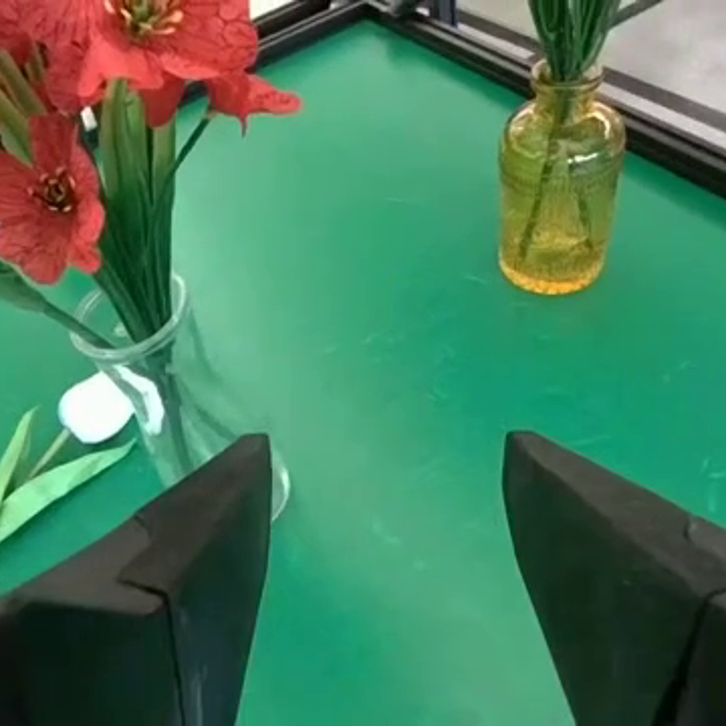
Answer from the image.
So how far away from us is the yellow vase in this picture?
I'd estimate 333 millimeters.
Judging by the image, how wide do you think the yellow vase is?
About 60 millimeters, judging by the image.
